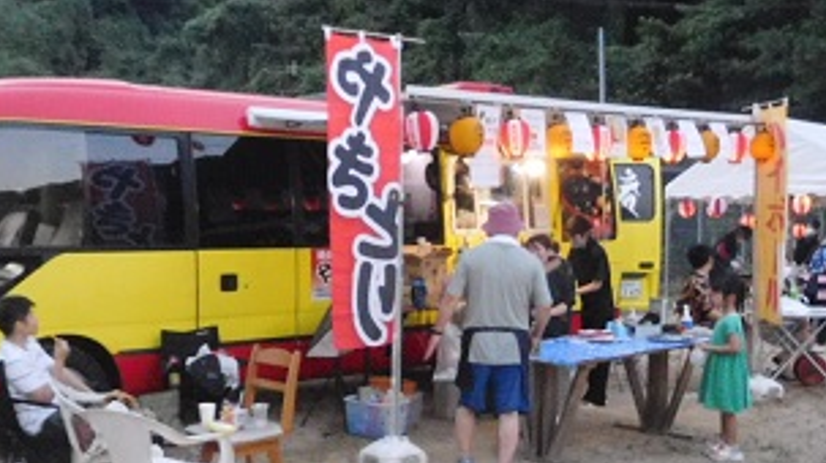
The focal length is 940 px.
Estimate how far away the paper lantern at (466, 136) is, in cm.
643.4
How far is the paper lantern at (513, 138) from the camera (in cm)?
671.5
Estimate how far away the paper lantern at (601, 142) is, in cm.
719.1
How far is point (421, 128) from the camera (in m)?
6.266
